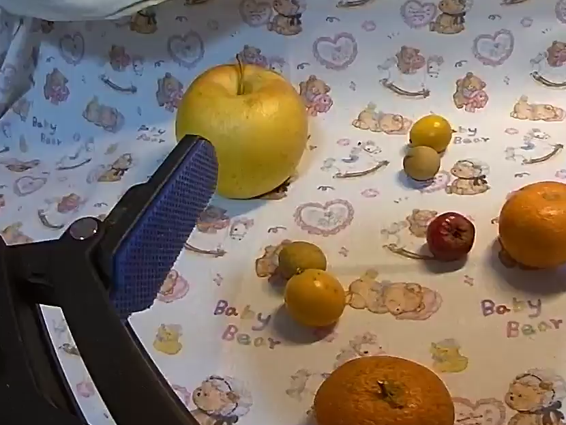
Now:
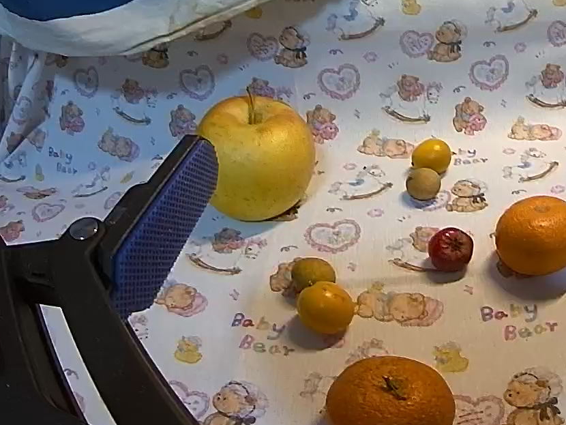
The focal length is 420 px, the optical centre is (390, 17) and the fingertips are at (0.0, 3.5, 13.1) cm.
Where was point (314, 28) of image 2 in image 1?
out of view
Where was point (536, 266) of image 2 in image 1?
[542, 257]
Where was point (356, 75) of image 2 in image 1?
[354, 45]
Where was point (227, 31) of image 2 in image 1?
out of view
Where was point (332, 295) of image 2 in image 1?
[323, 285]
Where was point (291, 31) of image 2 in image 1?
out of view
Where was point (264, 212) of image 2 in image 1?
[252, 189]
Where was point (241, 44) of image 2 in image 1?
[232, 9]
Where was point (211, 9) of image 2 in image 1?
out of view
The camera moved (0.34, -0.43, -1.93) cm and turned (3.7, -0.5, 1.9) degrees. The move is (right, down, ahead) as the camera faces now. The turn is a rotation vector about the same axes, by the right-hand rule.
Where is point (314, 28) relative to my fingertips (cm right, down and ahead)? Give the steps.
Same point in image 1: out of view, so can't triangulate
Estimated depth ~ 34.2 cm
Right of the camera = (x - centre x) * depth / focal length = (314 - 390) * 34.2 / 420 = -6.2 cm
Down from the camera = (y - centre y) * depth / focal length = (28 - 17) * 34.2 / 420 = 0.9 cm
Offset = (right, down, depth) - fingertips = (-6.2, 0.9, 34.2) - (0.0, 3.5, 13.1) = (-6.2, -2.6, 21.1) cm
Between the fingers? no
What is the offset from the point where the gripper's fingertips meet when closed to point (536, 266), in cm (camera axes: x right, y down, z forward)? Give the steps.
Same point in image 1: (542, 257)
Lens distortion: large, but it has little effect on this depth
With the camera's turn undone = (542, 257) rotated by (-3.7, 0.5, -1.9) degrees = (561, 290)
Disparity in x = 561 - 536 = 25 px
Pixels from centre = 561 - 390 = 171 px
Depth = (focal length * move right - pixels from centre * move ahead) / disparity = (420 * 0.34 - 171 * (-1.93)) / 25 = (142.8 - (-330.03)) / 25 = 472.83 / 25 = 18.9 cm
Right of the camera ~ 7.9 cm
Down from the camera ~ 13.5 cm
Offset = (right, down, depth) - fingertips = (7.9, 13.5, 18.9) - (0.0, 3.5, 13.1) = (7.9, 10.0, 5.8) cm
Between the fingers? no
